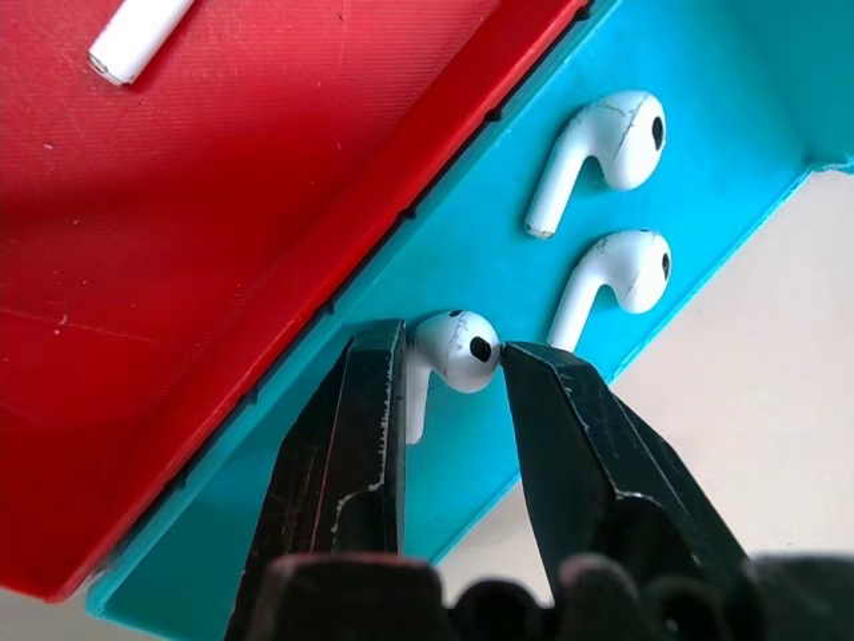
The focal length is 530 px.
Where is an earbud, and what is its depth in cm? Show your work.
Location: (630, 261)
Opposite edges: (558, 310), (668, 251)
Apparent size = √((668 - 558)² + (310 - 251)²) = 125 px
Real size ≈ 2.3 cm
Distance = focal length · real size / apparent size = 530 · 2.3 / 125 = 9.8 cm
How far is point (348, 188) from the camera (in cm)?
8.8
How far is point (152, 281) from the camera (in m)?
0.087
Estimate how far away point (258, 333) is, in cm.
7.5
